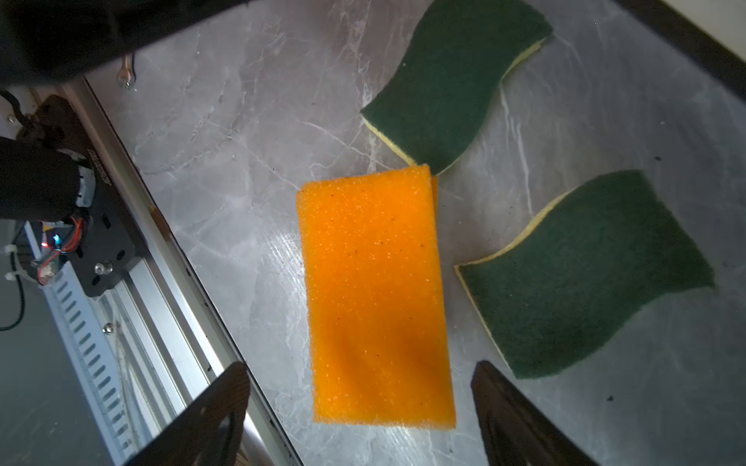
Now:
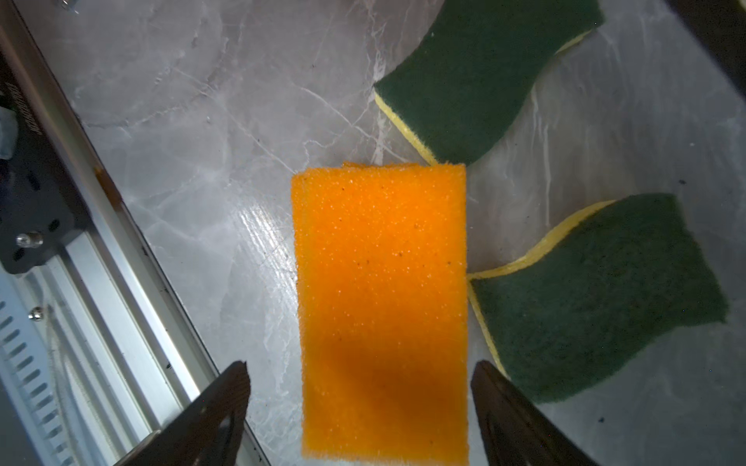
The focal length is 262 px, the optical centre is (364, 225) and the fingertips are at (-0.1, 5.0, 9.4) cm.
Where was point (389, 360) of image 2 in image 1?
[380, 333]
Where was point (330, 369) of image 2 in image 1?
[332, 345]
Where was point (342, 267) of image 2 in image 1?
[336, 258]
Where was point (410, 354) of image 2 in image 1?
[397, 326]
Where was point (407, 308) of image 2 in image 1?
[390, 287]
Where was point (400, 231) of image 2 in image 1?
[380, 224]
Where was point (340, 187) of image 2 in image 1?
[330, 194]
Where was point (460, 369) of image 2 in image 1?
[440, 336]
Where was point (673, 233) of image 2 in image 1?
[645, 205]
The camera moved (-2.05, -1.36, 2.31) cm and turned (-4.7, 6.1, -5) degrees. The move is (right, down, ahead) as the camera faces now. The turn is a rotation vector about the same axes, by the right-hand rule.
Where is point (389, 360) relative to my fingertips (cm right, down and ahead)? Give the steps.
Same point in image 1: (380, 333)
Lens distortion: small
With the camera's turn undone = (380, 333) rotated by (4.7, -6.1, 5) degrees = (344, 308)
Disparity in y = 308 - 360 = -52 px
Pixels from centre = 308 - 225 = 83 px
Depth = (focal length * move down - pixels from centre * move ahead) / disparity = (262 * (-1.36) - 83 * 2.31) / (-52) = (-356.32 - 191.73) / (-52) = -548.05 / (-52) = 10.5 cm
Right of the camera: about 1.0 cm
Down from the camera: about 5.1 cm
From the fingertips = (right, down, depth) - fingertips = (1.0, 5.1, 10.5) - (-0.1, 5.0, 9.4) = (1.1, 0.1, 1.1) cm
If I closed now, would that point be between the fingertips? maybe
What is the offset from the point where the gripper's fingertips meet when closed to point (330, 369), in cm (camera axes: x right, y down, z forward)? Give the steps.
Same point in image 1: (332, 345)
Lens distortion: small
With the camera's turn undone = (332, 345) rotated by (4.7, -6.1, 5) degrees = (295, 318)
Disparity in y = 318 - 369 = -51 px
Pixels from centre = 318 - 225 = 93 px
Depth = (focal length * move down - pixels from centre * move ahead) / disparity = (262 * (-1.36) - 93 * 2.31) / (-51) = (-356.32 - 214.83) / (-51) = -571.15 / (-51) = 11.2 cm
Right of the camera: about -1.5 cm
Down from the camera: about 5.7 cm
From the fingertips = (right, down, depth) - fingertips = (-1.5, 5.7, 11.2) - (-0.1, 5.0, 9.4) = (-1.4, 0.7, 1.8) cm
If I closed now, would that point be between the fingertips? maybe
